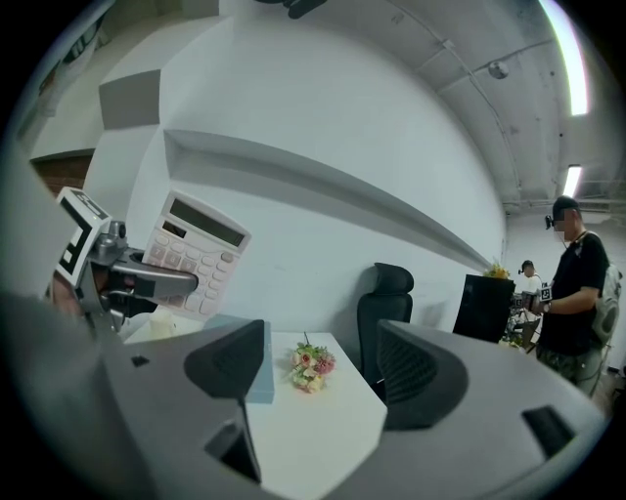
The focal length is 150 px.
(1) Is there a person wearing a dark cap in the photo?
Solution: Yes, the person on the right is wearing a dark cap.
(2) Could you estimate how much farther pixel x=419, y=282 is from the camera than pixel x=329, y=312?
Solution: 25.7 centimeters
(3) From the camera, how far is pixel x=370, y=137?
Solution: 57.4 centimeters
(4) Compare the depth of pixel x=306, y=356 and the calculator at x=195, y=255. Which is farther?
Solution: pixel x=306, y=356
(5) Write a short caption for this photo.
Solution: A gripper's view of an office workspace with white walls.
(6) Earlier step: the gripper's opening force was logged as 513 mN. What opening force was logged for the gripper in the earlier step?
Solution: The logged opening force was 513 mN.
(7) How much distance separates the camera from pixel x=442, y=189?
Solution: 80.1 centimeters
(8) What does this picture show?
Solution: A fisheye view from a gripper shows a white table with a small bunch of flowers, a calculator held up by another gripper on the left, a black office chair, and people standing on the right.
